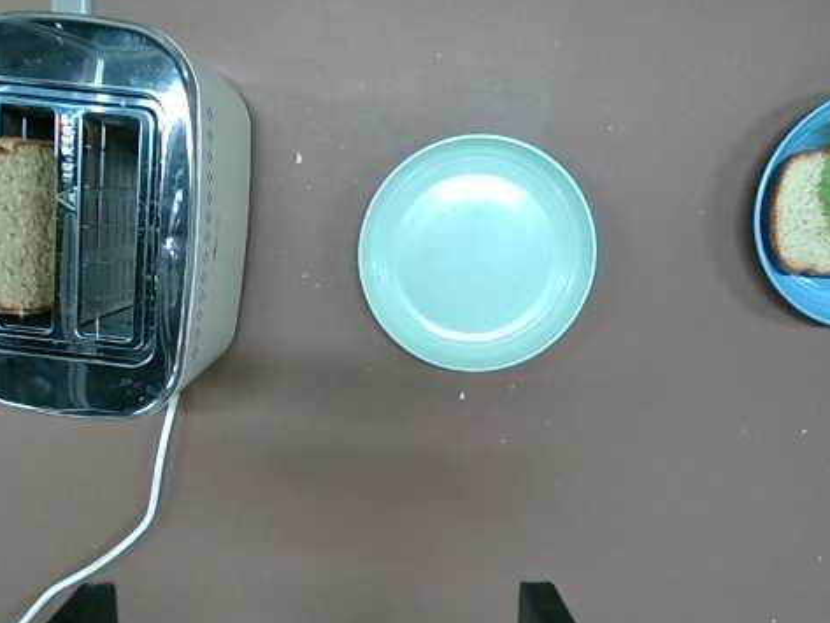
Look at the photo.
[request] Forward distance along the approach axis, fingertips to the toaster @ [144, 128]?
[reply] It's 25.6 cm.
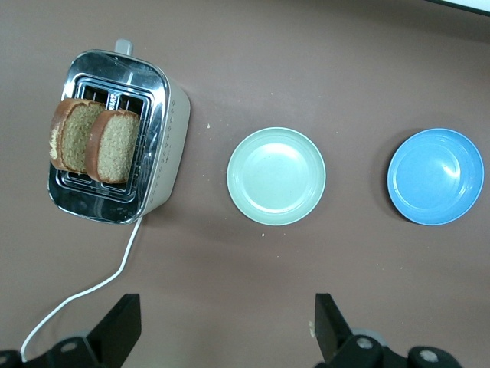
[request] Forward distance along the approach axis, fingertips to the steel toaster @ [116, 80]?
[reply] It's 27.4 cm.
